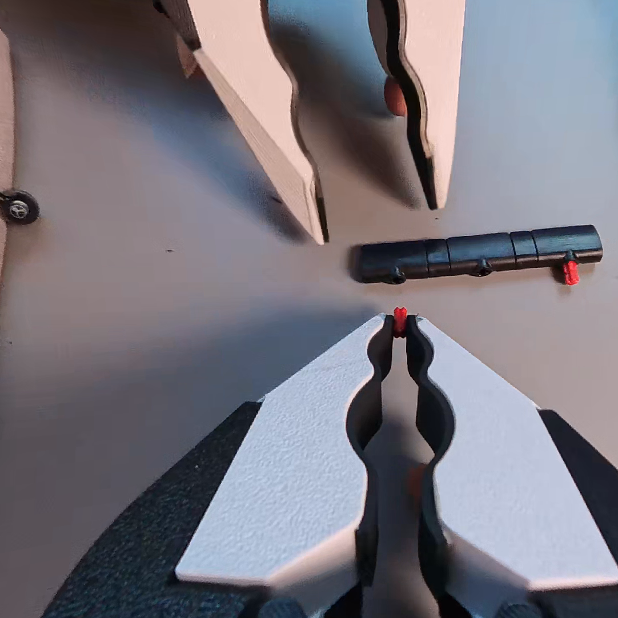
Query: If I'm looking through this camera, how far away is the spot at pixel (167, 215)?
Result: 0.208 metres
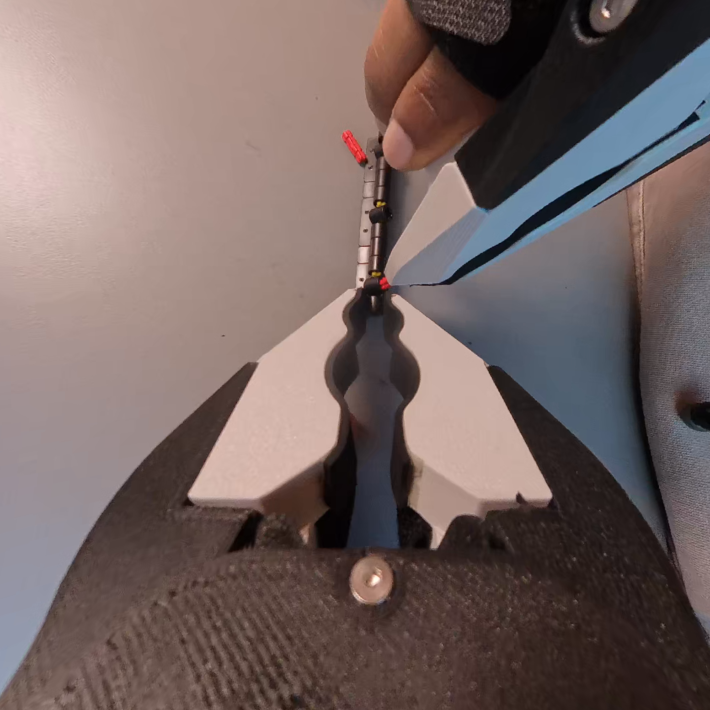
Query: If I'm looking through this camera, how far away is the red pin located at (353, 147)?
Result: 0.162 metres
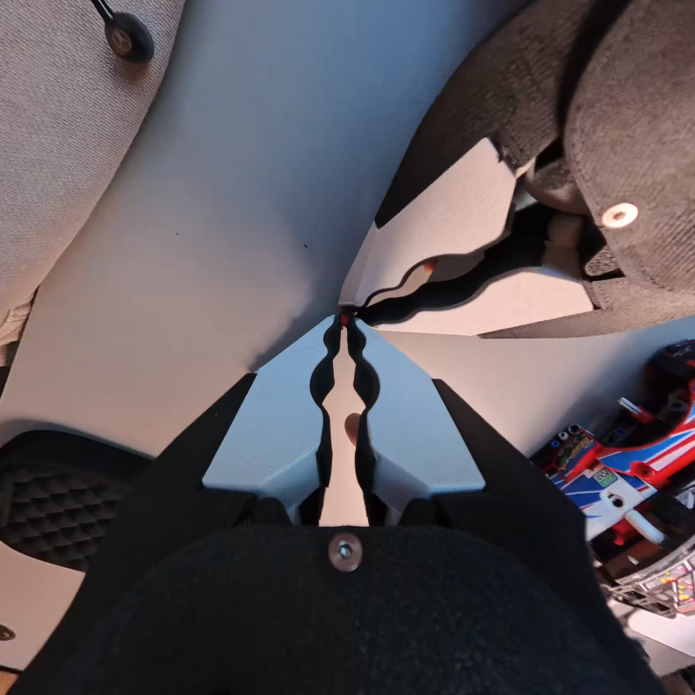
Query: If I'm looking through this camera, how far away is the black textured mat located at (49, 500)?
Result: 0.201 metres
